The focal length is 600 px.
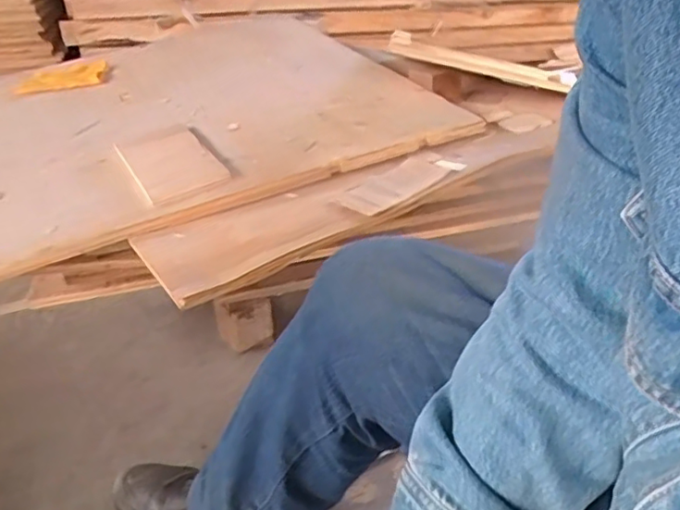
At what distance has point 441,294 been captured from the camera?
1.639ft

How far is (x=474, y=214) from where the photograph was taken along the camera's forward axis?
48.71 inches

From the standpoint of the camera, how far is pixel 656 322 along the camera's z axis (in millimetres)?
220

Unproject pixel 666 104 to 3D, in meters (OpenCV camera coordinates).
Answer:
(0.112, -0.052, 0.198)

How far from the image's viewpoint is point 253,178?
1025 millimetres

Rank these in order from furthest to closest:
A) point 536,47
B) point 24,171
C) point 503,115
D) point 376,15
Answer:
point 536,47, point 376,15, point 503,115, point 24,171

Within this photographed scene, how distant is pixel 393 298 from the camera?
51.8 cm

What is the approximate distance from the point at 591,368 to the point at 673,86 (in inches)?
7.59

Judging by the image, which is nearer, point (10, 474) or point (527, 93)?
point (10, 474)

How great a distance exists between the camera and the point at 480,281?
502 mm

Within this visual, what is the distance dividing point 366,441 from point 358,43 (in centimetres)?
181.3

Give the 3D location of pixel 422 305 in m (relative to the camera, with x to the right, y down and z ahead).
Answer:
(0.070, 0.043, 0.501)

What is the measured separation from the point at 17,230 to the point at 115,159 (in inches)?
9.00

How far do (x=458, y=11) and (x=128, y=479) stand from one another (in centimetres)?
235.5

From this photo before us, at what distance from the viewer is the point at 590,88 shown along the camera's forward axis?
29.7 cm

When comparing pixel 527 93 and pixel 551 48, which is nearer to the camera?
pixel 527 93

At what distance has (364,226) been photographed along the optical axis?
950 mm

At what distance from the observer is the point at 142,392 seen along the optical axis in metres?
1.11

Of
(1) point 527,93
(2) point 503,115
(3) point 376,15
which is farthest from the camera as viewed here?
(3) point 376,15

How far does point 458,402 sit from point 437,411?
0.02m

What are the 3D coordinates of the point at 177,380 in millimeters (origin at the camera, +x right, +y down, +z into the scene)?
(-301, 234, 1132)

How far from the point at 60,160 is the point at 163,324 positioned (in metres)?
0.39

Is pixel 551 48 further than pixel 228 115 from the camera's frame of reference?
Yes
